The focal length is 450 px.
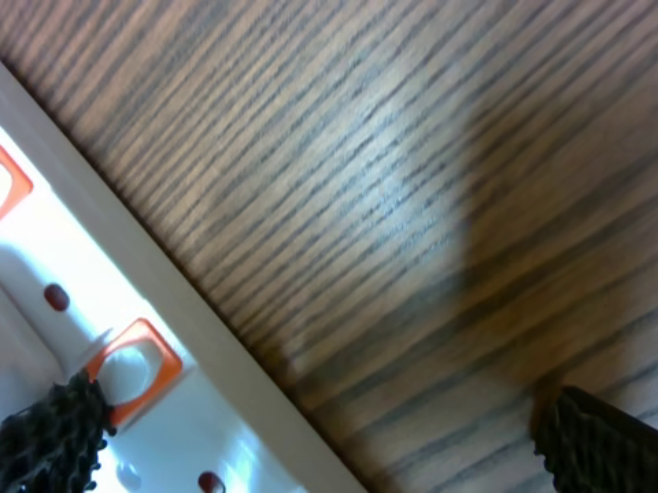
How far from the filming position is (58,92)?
4.80 inches

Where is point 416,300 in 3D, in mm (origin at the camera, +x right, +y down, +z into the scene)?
(20, 13, 103)

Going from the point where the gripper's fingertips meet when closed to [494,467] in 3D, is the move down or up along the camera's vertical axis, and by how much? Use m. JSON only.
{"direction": "down", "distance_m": 0.018}

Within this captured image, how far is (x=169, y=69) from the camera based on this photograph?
0.366 feet

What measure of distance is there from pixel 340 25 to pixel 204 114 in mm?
39

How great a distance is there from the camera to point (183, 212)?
0.117m

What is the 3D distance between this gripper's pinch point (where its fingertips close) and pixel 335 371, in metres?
0.018

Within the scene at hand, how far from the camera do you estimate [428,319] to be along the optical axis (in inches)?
4.05

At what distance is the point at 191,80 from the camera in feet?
0.362

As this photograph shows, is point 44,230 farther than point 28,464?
Yes

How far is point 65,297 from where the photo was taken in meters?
0.102

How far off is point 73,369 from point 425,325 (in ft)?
0.267

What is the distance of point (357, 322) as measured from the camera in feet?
0.355

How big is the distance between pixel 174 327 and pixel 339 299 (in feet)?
0.127

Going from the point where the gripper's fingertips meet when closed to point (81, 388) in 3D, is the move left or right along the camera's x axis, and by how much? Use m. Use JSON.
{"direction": "left", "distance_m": 0.050}

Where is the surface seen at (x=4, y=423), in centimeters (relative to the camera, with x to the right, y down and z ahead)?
(-5.1, 2.8, 7.1)

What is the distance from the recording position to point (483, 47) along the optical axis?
90 millimetres

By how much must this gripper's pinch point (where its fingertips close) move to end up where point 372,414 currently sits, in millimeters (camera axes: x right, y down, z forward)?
(10, 8, 17)

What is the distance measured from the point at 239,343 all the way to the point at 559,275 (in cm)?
7.8

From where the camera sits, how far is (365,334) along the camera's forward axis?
10.8cm

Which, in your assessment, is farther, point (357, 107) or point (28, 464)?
point (357, 107)

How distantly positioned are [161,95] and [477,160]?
0.080 metres

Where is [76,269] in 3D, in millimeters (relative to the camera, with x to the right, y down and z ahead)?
(-58, 5, 102)

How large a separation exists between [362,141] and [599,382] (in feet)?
0.242
